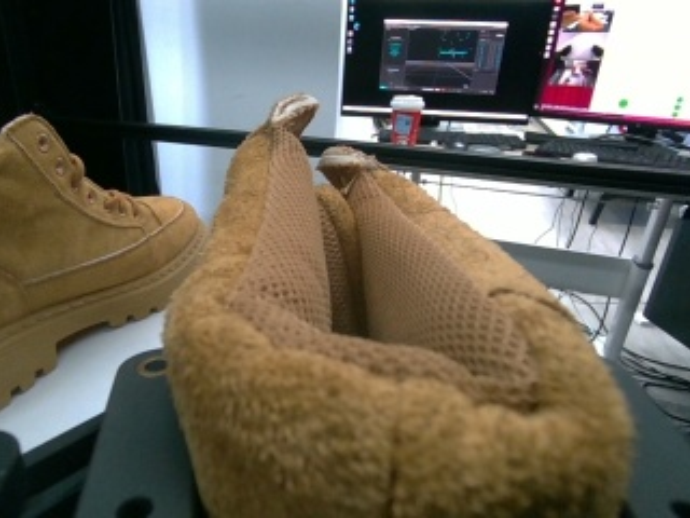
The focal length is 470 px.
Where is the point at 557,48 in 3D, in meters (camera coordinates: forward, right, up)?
(1.447, 0.626, 0.624)

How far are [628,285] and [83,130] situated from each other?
1.734 meters

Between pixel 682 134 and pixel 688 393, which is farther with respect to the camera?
pixel 688 393

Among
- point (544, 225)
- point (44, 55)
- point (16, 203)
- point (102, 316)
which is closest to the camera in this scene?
point (16, 203)

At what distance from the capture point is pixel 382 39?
4.853 feet

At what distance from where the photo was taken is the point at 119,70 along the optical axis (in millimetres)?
1209

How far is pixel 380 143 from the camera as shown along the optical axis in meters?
1.057

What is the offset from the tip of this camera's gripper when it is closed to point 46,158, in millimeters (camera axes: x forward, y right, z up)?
(119, -155, 59)

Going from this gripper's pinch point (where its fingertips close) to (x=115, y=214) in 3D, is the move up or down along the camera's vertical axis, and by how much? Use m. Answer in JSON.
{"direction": "up", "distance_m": 0.035}

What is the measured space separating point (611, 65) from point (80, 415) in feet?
5.199

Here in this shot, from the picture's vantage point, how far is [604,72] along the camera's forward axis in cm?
140.5

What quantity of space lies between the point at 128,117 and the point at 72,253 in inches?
46.58

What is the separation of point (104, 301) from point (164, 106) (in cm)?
156.9

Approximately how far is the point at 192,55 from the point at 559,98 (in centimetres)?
119.8

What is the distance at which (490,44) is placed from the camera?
4.803 ft

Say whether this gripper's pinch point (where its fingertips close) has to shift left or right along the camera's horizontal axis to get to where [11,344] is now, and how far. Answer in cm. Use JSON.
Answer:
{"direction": "left", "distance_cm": 18.0}

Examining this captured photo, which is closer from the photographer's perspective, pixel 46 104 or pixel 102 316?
pixel 102 316

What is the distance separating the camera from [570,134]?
1510 millimetres

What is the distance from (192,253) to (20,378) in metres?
0.159

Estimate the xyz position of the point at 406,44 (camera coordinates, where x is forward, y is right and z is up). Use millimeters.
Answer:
(1481, 188, 669)

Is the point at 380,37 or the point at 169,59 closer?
the point at 380,37

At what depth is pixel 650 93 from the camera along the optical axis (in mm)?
1363

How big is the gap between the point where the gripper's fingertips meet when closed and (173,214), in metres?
0.290

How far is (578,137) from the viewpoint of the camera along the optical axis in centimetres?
148.4

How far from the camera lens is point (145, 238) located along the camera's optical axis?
1.052 ft

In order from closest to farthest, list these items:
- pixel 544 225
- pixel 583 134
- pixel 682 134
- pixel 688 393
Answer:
pixel 682 134 < pixel 583 134 < pixel 688 393 < pixel 544 225

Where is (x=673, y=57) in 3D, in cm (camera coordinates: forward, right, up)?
(130.8, 85.7, 52.9)
